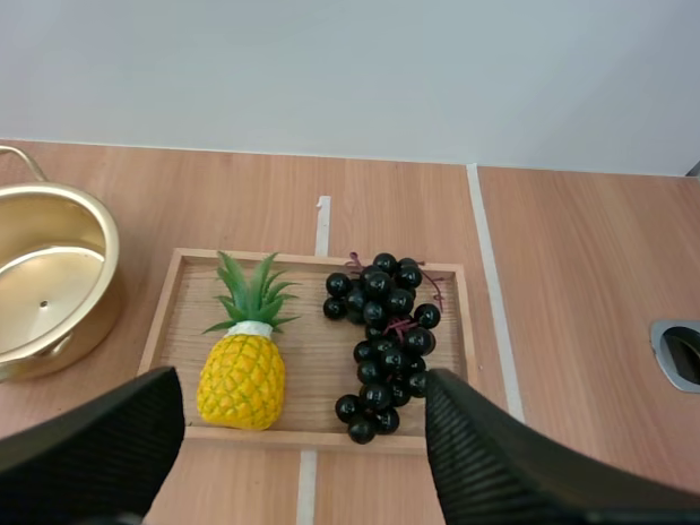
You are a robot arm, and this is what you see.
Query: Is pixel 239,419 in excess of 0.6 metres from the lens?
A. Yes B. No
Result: B. No
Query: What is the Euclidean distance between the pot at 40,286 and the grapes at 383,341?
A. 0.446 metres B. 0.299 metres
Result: B. 0.299 metres
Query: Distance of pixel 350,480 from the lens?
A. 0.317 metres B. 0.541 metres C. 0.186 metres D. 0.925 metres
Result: A. 0.317 metres
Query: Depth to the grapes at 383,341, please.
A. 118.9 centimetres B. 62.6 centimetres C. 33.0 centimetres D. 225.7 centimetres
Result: C. 33.0 centimetres
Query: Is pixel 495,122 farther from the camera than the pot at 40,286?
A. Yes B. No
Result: A. Yes
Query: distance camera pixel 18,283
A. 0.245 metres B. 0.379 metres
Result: B. 0.379 metres
